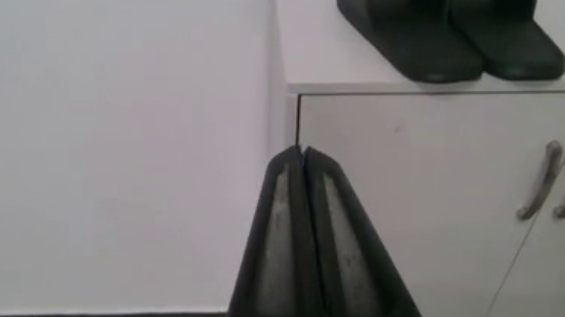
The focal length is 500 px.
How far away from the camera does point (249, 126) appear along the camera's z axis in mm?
640

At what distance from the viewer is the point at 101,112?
2.012ft

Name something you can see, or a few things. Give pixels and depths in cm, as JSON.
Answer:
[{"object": "cabinet door handle", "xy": [541, 182], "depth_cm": 40.3}]

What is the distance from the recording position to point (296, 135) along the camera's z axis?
0.354 metres

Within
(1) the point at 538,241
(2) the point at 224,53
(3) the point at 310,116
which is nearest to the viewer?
(3) the point at 310,116

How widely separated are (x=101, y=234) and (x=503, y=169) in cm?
56.9

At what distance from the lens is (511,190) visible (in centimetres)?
41.4

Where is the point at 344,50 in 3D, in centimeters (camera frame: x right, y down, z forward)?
(4.4, -7.9, 36.9)

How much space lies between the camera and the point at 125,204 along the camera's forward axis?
2.297ft

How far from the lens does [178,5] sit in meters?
0.549

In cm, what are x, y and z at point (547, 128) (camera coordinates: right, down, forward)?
(19.9, -2.3, 37.9)

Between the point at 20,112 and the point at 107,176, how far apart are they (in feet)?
0.445

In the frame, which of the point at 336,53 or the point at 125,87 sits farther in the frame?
the point at 125,87

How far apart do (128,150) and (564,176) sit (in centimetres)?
49.7

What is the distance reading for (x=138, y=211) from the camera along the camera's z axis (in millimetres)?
709

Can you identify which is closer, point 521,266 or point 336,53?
point 336,53

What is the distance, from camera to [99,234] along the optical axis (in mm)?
730

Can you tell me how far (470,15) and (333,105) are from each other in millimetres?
151
